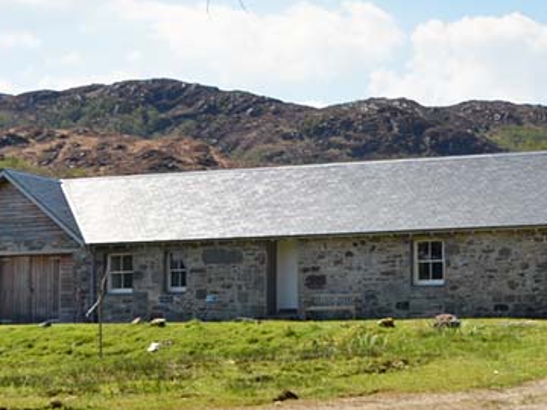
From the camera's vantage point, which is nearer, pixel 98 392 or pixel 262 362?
pixel 98 392

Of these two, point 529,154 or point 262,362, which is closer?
point 262,362

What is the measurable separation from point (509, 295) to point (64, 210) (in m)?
13.1

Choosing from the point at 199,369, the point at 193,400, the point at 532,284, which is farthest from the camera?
the point at 532,284

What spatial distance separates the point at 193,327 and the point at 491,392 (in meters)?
9.60

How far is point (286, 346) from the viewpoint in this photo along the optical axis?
70.1 feet

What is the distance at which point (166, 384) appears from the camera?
16.9 meters

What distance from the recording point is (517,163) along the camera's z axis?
31090 millimetres

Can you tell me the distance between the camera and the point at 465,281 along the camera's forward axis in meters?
28.4

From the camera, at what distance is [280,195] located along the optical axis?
3272 centimetres

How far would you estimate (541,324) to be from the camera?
23928 millimetres

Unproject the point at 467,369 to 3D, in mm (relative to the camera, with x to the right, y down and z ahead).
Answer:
(2909, 2477, 17866)

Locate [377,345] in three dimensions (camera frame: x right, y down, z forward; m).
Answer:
(1.82, 2.45, 20.84)

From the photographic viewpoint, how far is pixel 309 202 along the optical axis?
104ft

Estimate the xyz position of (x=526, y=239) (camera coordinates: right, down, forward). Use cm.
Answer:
(595, 80, 2788)

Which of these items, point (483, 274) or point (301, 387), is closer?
point (301, 387)

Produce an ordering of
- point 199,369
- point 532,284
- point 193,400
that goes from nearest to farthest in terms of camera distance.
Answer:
point 193,400
point 199,369
point 532,284

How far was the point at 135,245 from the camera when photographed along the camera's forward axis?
32.1 metres

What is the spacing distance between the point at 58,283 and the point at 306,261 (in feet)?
24.0

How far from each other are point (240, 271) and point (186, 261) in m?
1.63

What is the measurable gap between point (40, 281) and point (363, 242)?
9.64 metres

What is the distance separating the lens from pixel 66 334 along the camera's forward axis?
24.4 metres

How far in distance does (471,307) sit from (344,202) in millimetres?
4705
